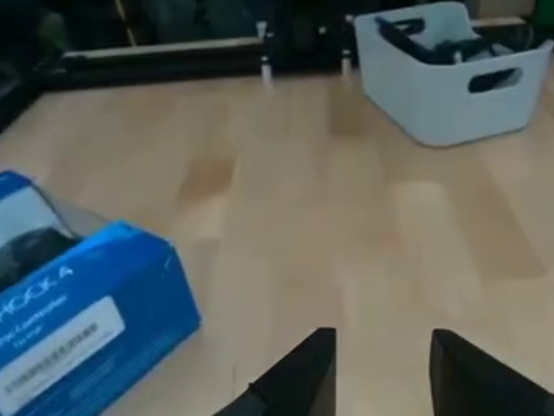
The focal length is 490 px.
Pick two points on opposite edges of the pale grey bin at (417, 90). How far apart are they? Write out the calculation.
Physical span: about 19.8 cm
Edge pixels: (364, 85), (548, 59)
Apparent span = sqrt((548 - 364)^2 + (85 - 59)^2) = 186 px
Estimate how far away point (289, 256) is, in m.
0.368
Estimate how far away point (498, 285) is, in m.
0.332
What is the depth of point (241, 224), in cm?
40.3
